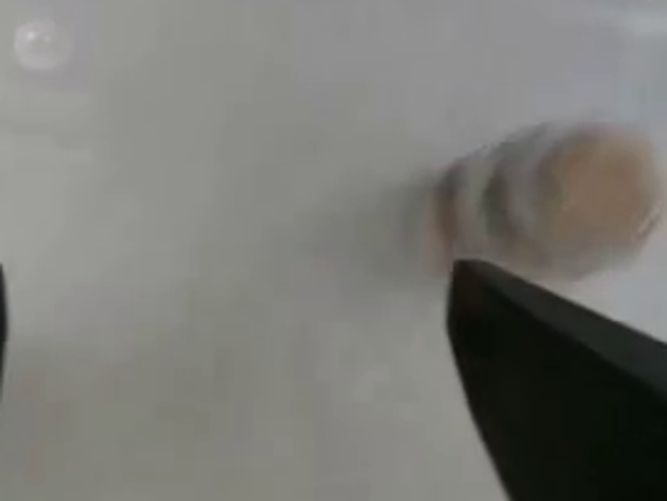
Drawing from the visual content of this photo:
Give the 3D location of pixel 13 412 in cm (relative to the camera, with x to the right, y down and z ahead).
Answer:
(-8.1, 4.2, 20.0)

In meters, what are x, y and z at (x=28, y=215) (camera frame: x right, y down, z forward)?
(-0.082, -0.009, 0.208)

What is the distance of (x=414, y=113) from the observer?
10.13 inches

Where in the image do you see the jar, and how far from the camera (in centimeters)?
[553, 198], 21.1 centimeters

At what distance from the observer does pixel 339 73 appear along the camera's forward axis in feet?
0.821

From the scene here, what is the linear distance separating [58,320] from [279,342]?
0.201 feet

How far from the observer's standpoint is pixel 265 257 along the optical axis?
23.2cm

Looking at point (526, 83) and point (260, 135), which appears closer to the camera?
point (260, 135)

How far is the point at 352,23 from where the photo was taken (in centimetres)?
25.5

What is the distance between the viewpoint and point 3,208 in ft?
0.675

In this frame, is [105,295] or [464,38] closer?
[105,295]

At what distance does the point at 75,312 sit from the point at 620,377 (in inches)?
6.23

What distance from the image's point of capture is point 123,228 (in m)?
0.218

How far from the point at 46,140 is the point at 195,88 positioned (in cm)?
4.6

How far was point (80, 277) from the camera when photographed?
211 mm

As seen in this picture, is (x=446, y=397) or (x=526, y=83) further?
(x=526, y=83)

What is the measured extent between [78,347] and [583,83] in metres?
0.184

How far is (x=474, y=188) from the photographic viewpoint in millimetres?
248
